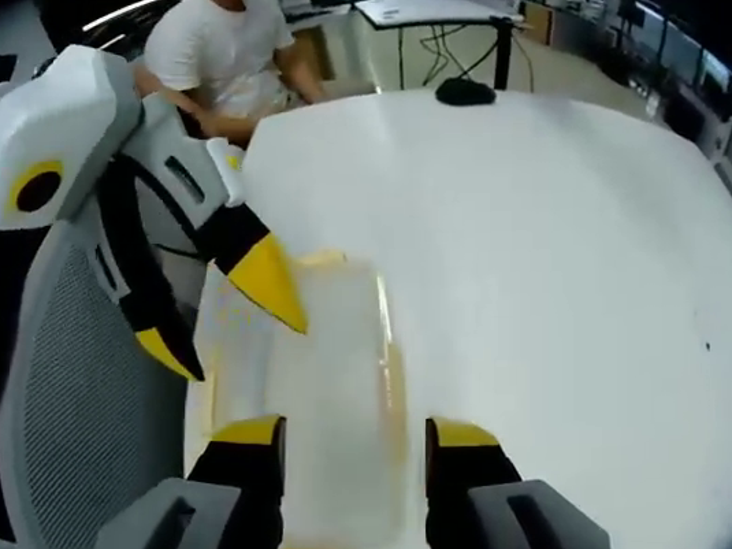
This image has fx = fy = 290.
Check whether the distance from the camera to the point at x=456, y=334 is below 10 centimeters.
No.
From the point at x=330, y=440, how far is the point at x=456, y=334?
12.4 centimeters.
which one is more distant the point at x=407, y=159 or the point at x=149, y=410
The point at x=407, y=159.
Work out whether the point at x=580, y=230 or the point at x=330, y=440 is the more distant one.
The point at x=580, y=230.
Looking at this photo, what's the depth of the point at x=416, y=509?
15.0 centimeters.
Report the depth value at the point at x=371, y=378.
20.6 centimeters.
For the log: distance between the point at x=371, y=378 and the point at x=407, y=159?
24.8 centimeters.
